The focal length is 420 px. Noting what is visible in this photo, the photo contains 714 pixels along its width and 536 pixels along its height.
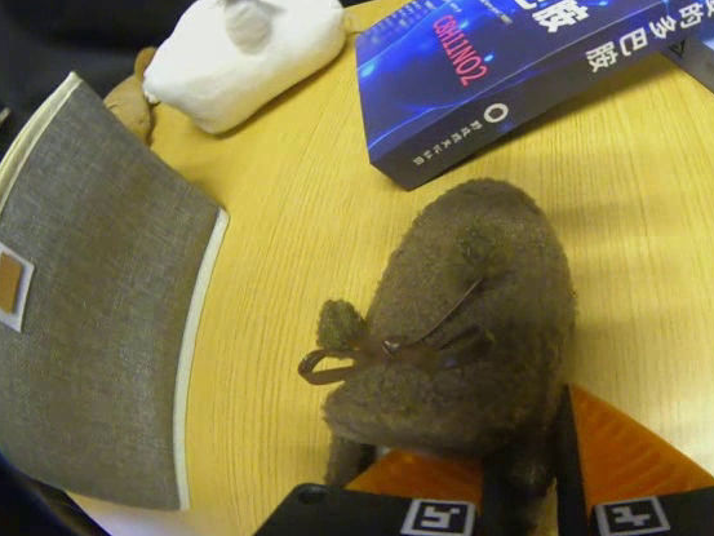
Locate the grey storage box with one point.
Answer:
(79, 310)

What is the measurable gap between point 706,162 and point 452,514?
0.23 meters

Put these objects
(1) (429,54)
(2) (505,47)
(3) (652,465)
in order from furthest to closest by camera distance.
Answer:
1. (1) (429,54)
2. (2) (505,47)
3. (3) (652,465)

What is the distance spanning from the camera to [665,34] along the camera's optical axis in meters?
0.15

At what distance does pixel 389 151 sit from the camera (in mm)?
222

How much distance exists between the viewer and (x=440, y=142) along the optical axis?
0.22 metres

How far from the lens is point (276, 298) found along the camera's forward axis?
10.24 inches

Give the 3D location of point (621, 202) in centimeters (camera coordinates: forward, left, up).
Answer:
(18.2, -13.3, 3.8)

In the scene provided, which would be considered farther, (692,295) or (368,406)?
(692,295)

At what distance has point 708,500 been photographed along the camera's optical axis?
4.9 centimetres

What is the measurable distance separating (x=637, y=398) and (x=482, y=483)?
99mm

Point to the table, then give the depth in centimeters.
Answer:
[682,217], 16.1 centimeters

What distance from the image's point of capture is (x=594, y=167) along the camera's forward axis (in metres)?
0.20

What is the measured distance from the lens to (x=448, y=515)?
0.07 m

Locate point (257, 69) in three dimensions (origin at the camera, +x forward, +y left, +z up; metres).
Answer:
(0.318, 0.100, 0.179)

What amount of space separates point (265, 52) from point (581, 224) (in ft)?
0.95

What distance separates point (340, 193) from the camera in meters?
0.28

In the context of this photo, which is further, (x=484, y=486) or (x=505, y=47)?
(x=505, y=47)

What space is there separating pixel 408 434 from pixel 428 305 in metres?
0.05
